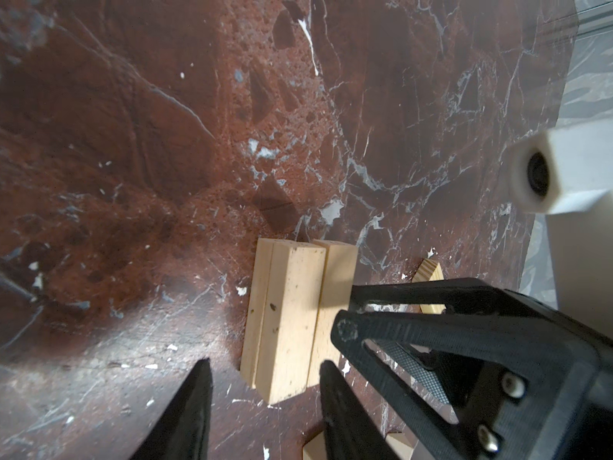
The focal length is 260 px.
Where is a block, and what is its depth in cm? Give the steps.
Position in the image: (297, 259)
Endpoints: (277, 402), (300, 242)
Size in the image = √((300 − 277)² + (402 − 242)²) = 162 px
Actual size ≈ 7.6 cm
Depth = focal length × actual size ÷ size in the image = 260 × 7.6 ÷ 162 = 12.2 cm
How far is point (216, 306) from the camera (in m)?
0.136
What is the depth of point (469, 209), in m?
0.308
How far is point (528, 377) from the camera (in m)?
0.086
